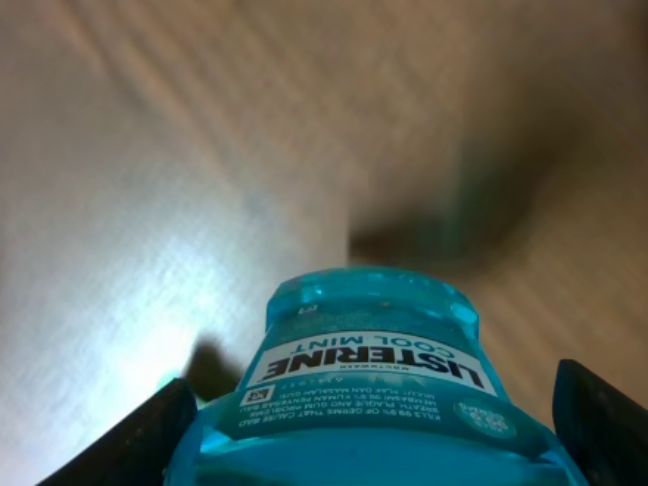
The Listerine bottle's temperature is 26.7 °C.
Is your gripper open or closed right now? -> It is open, with its two fingers apart on either side of the bottle.
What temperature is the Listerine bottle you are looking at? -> 26.7 °C
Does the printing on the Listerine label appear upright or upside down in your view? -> The printing appears upside down.
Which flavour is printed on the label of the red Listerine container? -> It's teal blue, not red; the label says Cool Mint.
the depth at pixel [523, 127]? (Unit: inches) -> Around 8.6 in
